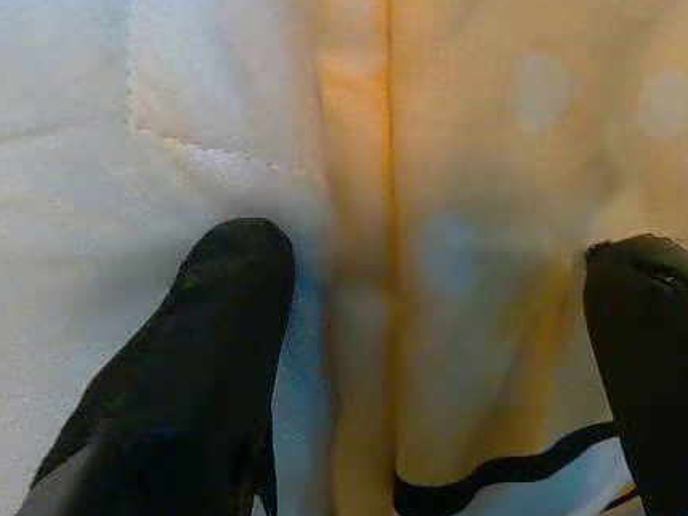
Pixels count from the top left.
<question>Is the gap between the camera and the surface at [5, 398] smaller than 200 millimetres? Return JSON.</question>
<answer>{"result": true}</answer>
<question>I want to know how far the surface at [687, 31] is from the camera. I need it in millimetres. Return JSON.</question>
<answer>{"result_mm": 97}</answer>
<question>Work out how far the surface at [438, 499] is from the camera's viewpoint. I need it in millimetres. Return JSON.</question>
<answer>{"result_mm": 123}</answer>
<question>How far back from the lens is the surface at [352, 186]? I need it in millimetres. Return JSON.</question>
<answer>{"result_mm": 94}</answer>
<question>From where this photo was taken, how far away is the surface at [63, 369]? I need it in millimetres. Return JSON.</question>
<answer>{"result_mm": 99}</answer>
